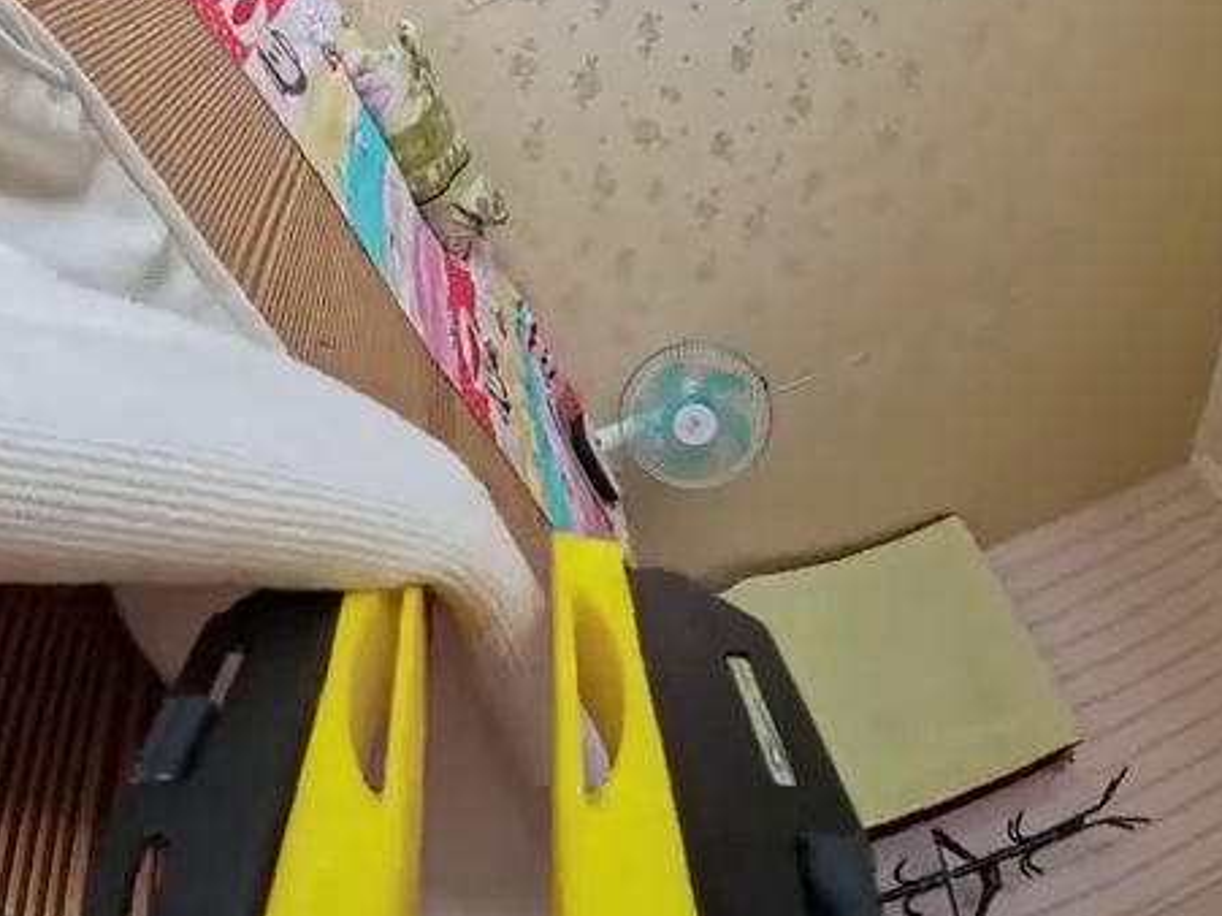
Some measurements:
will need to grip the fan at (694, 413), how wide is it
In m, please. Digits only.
0.40
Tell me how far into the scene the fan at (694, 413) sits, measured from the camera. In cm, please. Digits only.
202
